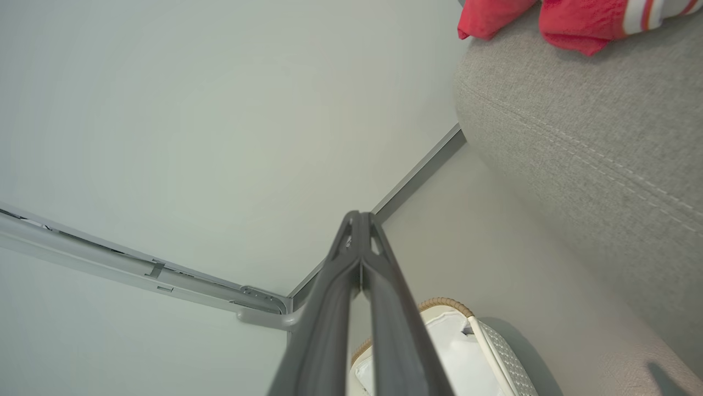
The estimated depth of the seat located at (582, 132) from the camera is 18 cm.
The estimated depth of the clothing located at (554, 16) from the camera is 17 cm.
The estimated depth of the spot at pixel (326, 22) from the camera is 51 cm.
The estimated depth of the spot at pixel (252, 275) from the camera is 87 cm.
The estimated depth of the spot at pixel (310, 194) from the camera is 73 cm.
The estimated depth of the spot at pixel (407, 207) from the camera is 81 cm.
